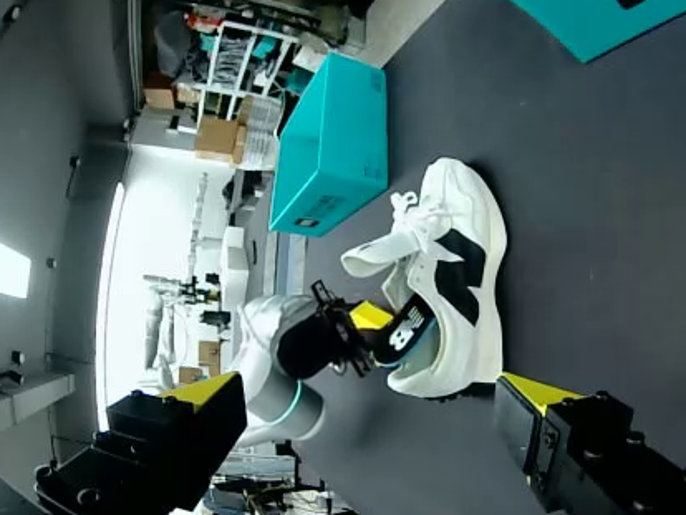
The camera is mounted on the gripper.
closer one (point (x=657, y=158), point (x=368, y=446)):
Point (x=657, y=158).
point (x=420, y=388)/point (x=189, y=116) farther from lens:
Point (x=189, y=116).
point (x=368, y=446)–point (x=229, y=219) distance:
4427 millimeters.
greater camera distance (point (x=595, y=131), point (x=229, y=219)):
Point (x=229, y=219).
